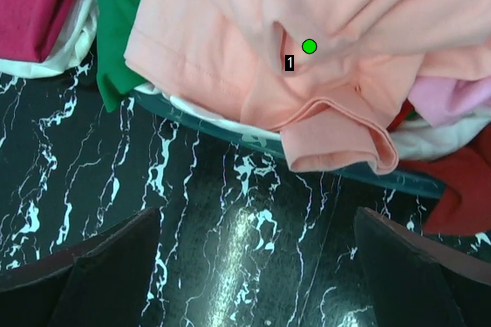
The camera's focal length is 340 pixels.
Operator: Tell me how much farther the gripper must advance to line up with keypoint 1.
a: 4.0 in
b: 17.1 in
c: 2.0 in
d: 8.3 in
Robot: a
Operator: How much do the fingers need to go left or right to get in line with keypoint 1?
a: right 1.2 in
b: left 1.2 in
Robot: a
